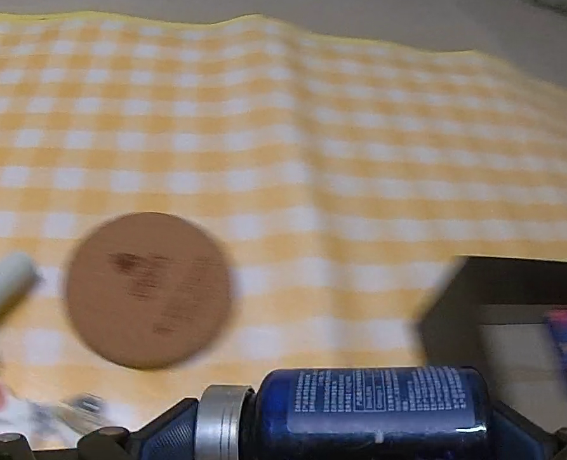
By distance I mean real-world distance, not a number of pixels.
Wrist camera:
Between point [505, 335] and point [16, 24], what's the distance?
approx 50 cm
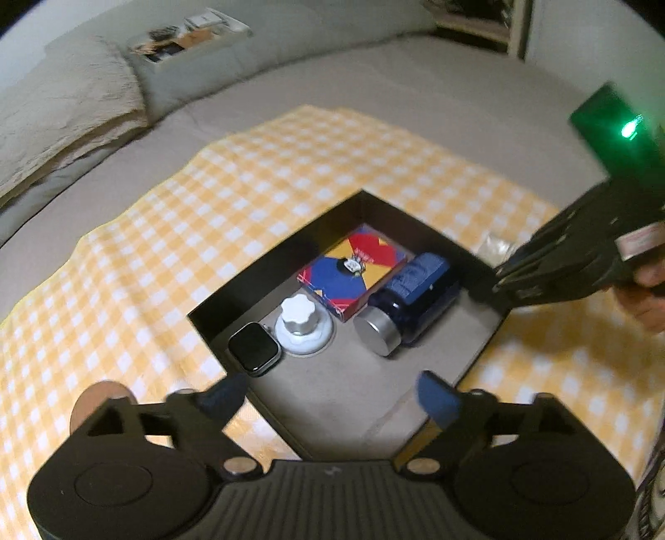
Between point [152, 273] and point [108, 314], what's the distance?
approx 8 cm
